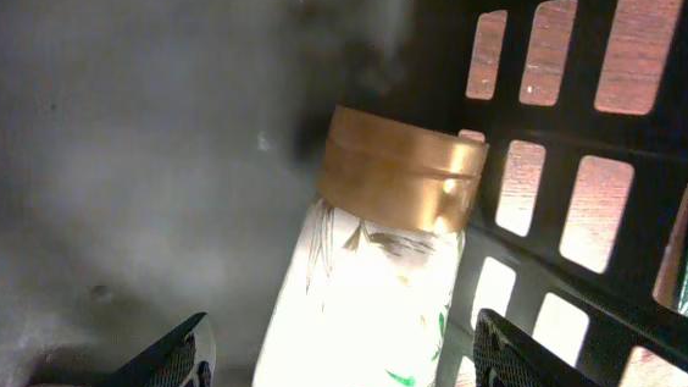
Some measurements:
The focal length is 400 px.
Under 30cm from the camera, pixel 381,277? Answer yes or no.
Yes

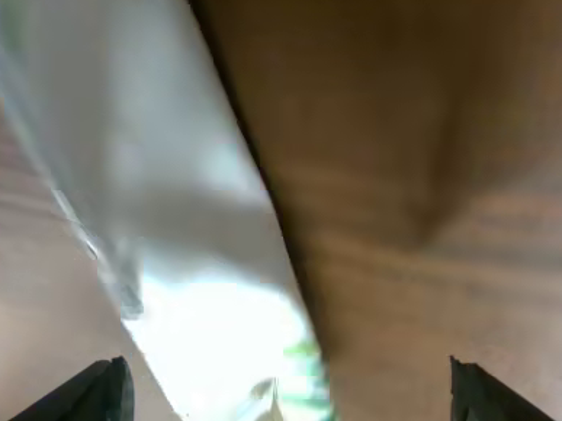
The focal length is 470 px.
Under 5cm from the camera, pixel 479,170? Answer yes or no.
No

